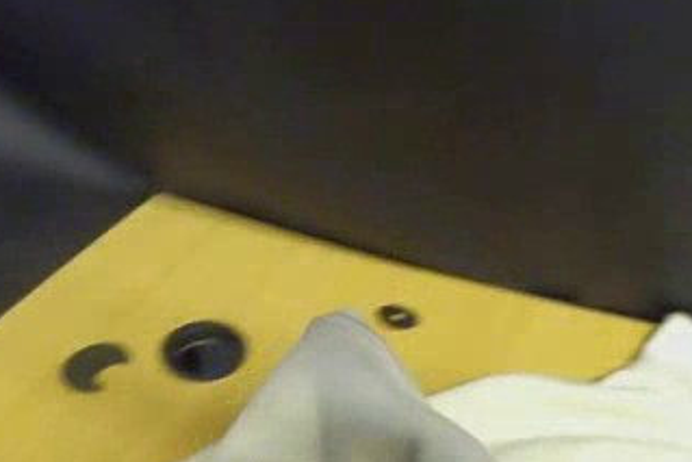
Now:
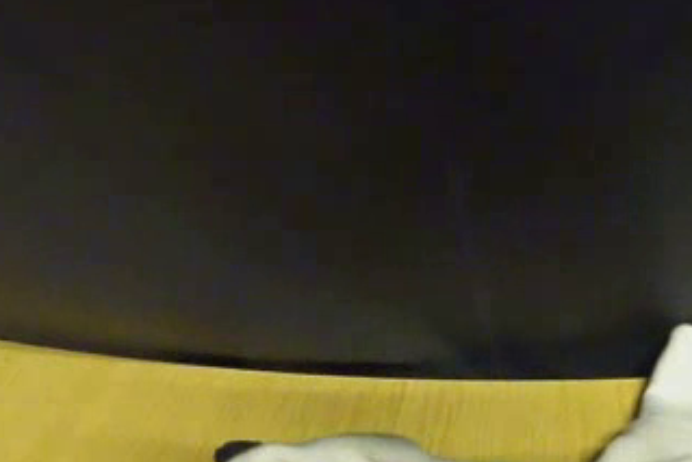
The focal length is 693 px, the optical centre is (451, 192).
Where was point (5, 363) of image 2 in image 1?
[215, 226]
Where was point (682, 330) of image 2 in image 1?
[676, 314]
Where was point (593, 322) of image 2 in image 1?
[621, 283]
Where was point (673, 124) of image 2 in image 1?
out of view
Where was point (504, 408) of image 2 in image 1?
[558, 327]
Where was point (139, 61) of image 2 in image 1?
[447, 96]
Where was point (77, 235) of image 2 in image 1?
[341, 165]
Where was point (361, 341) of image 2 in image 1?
[485, 263]
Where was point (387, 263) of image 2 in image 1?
[525, 223]
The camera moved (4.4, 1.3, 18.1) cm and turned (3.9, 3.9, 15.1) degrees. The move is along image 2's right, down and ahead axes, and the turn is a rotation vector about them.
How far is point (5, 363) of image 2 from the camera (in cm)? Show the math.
In image 1: (215, 226)
Lens distortion: too large to triangulate
Estimated depth ≈ 29.6 cm
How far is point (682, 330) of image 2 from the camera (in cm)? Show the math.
In image 1: (676, 314)
Lens distortion: too large to triangulate
Estimated depth ≈ 24.3 cm
